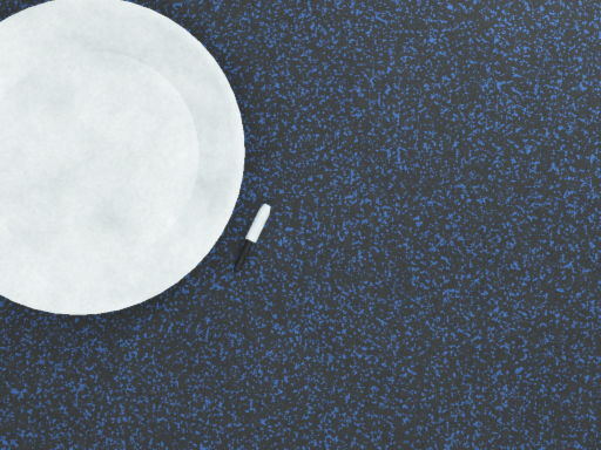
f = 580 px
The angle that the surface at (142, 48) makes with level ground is 24 degrees.
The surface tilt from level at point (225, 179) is 26 degrees.
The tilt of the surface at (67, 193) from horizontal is 0 degrees.
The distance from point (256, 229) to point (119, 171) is 13.3 cm.
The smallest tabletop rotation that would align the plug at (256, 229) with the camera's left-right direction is 65 degrees.
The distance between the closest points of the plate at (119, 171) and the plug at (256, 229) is 2.4 cm.
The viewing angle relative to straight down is 5 degrees.
